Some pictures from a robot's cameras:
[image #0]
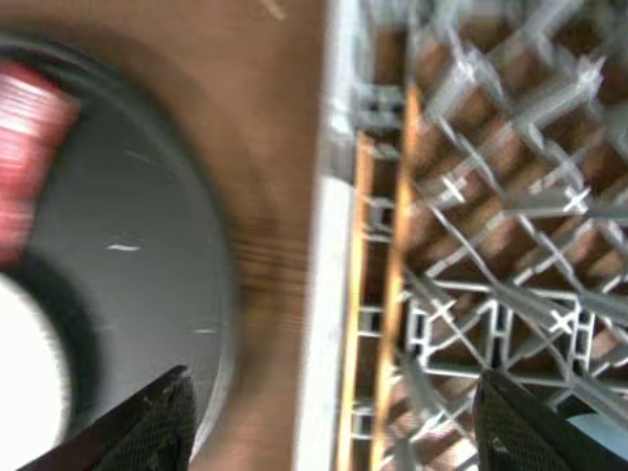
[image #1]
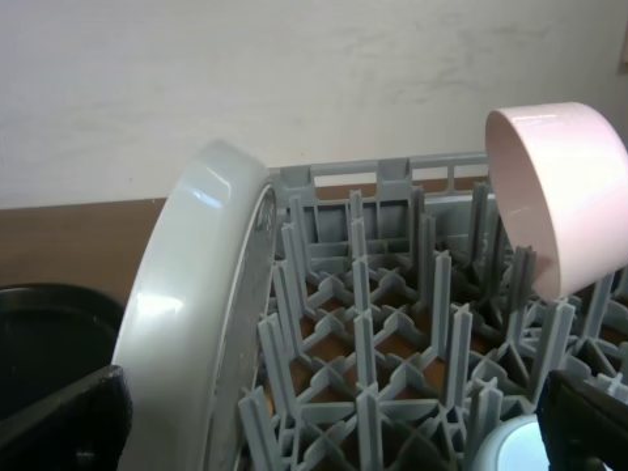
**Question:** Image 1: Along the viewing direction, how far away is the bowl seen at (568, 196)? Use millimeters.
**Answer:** 202

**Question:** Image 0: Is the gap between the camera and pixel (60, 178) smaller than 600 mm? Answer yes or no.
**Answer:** yes

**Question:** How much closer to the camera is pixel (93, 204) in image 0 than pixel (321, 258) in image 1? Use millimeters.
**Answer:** 132

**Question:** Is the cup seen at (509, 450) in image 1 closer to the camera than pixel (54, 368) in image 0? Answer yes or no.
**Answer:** yes

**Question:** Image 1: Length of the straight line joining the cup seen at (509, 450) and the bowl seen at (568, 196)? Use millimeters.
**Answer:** 122

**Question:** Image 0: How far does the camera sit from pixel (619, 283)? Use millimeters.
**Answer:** 256

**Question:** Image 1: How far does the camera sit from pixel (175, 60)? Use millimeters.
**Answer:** 570

